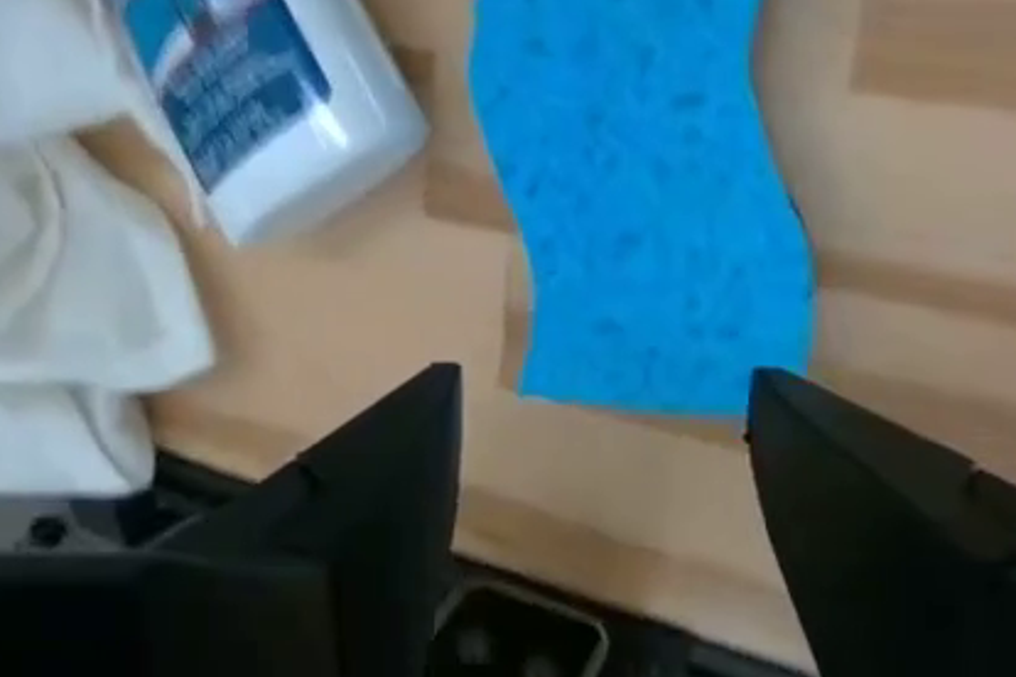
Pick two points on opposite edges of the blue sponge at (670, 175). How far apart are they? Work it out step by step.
True size ≈ 6.1 cm
Edges: (501, 191), (774, 166)
Size in the image = √((774 - 501)² + (191 - 166)²) = 274 px
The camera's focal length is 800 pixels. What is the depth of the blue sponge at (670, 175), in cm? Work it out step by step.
Depth = focal length · true size / size in the image = 800 · 6.1 / 274 = 17.8 cm
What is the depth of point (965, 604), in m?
0.060
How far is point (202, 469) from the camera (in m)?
0.269
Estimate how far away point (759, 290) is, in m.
0.173
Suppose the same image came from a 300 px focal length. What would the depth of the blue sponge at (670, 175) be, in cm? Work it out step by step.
Depth = focal length · true size / size in the image = 300 · 6.1 / 274 = 6.7 cm
